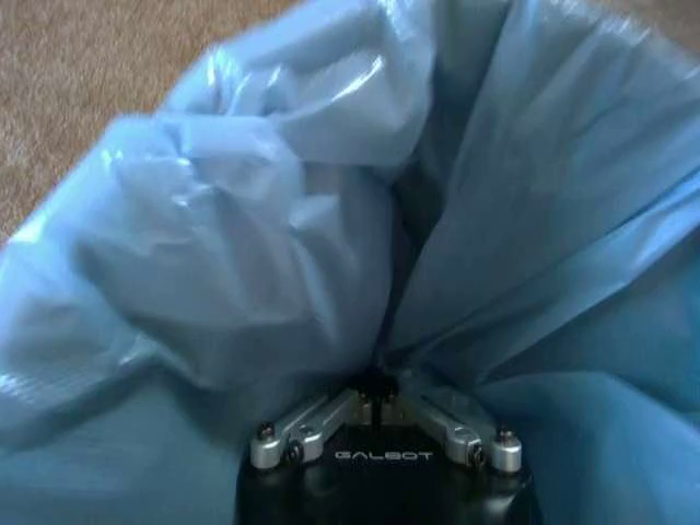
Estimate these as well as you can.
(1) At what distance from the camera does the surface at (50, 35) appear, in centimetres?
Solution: about 33.5 cm
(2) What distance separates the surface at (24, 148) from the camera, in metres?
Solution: about 0.312 m
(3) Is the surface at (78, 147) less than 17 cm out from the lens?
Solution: no
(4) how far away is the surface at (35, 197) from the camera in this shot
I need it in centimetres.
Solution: about 30.5 cm
